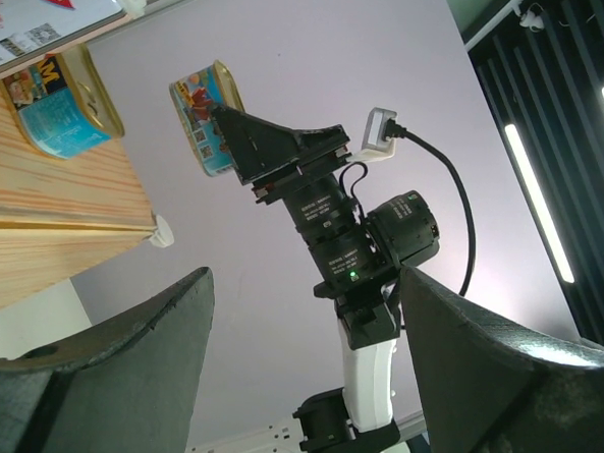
Taking the spot at (58, 79) as the reference, how far behind it is the spot at (305, 306) in depth? No need to be exact. -> 571 millimetres
Estimate the true distance between the spot at (569, 268) and the spot at (145, 339). No need to be exact. -> 3037 millimetres
I'd like the distance from the camera to the spot at (145, 339). No need to be exact. -> 86 millimetres
